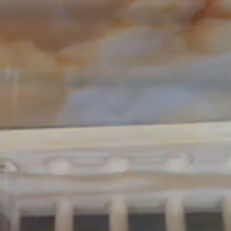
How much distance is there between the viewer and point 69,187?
357 millimetres

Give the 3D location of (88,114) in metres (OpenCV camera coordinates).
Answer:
(-0.013, 0.000, 0.333)

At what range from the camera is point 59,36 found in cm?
29.4

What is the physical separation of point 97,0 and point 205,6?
42 millimetres

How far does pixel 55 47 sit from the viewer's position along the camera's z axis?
0.30 meters

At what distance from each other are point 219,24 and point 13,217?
14.6 centimetres

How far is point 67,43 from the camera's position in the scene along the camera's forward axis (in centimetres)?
29.7

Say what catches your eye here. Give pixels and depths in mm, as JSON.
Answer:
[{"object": "pale wooden rack", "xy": [177, 220], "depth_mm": 358}]

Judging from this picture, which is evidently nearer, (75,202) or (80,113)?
(80,113)

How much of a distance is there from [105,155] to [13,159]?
4.5 cm

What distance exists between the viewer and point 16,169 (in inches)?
13.56

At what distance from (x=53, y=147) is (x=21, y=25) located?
0.07 metres

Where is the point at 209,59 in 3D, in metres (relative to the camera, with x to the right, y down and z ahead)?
(0.039, -0.023, 0.308)

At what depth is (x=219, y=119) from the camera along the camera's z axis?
1.109 feet

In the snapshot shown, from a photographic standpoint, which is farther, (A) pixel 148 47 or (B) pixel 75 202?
(B) pixel 75 202

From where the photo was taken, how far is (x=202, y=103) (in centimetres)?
32.9

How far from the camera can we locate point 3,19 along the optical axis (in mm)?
286

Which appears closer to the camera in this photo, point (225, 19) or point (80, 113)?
point (225, 19)
